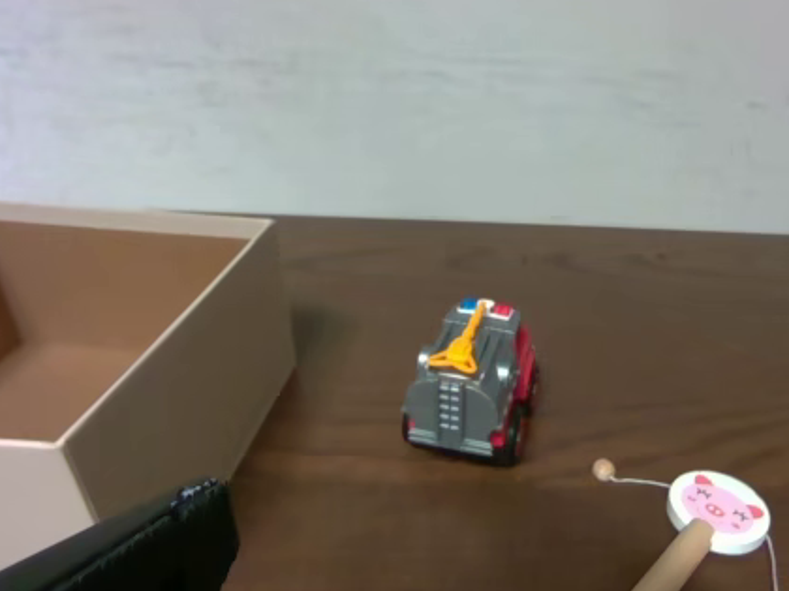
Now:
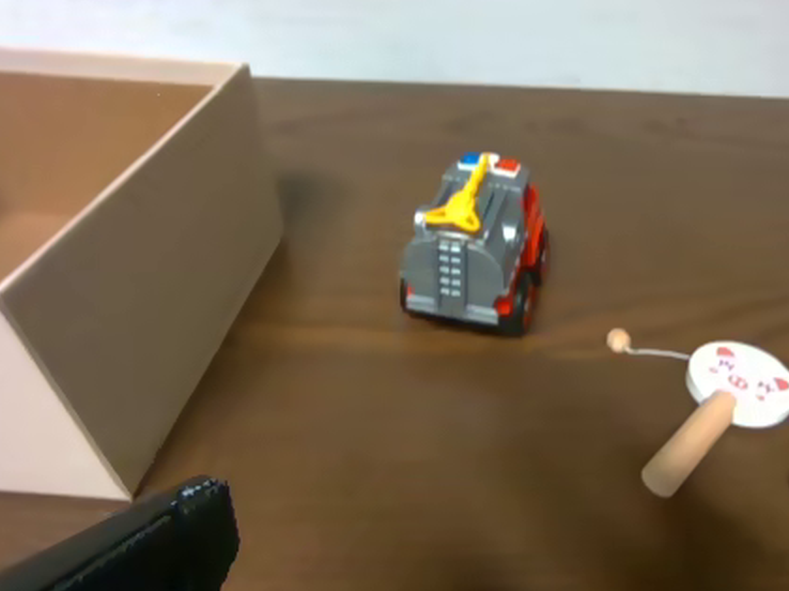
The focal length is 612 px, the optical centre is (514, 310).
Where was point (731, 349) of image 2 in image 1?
[708, 478]
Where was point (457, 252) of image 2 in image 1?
[456, 391]
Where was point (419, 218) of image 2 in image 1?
[422, 359]
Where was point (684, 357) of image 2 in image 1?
[665, 485]
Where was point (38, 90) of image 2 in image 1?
[88, 241]
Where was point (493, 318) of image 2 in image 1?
[487, 450]
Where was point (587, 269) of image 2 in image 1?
[574, 399]
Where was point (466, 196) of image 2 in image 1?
[465, 340]
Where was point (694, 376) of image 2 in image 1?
[674, 504]
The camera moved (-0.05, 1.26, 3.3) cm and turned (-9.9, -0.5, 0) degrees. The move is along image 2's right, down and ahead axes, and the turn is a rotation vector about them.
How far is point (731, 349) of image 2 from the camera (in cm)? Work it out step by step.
Match in image 1: (708, 478)
Lens distortion: small
With the camera's turn undone = (708, 478) rotated by (9.9, 0.5, 0) degrees = (708, 369)
Disparity in x = 708 − 731 = -23 px
Pixels from centre = 708 − 514 = 194 px
Depth = (focal length × move right − pixels from centre × move ahead) / disparity = (612 × (-0.05) − 194 × 3.3) / (-23) = (-30.6 − 640.2) / (-23) = -670.8 / (-23) = 29.2 cm
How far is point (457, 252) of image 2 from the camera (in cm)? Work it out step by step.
Match in image 1: (456, 391)
Lens distortion: small
With the camera's turn undone = (456, 391) rotated by (9.9, 0.5, 0) degrees = (462, 285)
Disparity in y = 285 − 252 = 33 px
Pixels from centre = 285 − 310 = -25 px
Depth = (focal length × move down − pixels from centre × move ahead) / disparity = (612 × 1.26 − (-25) × 3.3) / 33 = (771.12 − (-82.5)) / 33 = 853.62 / 33 = 25.9 cm
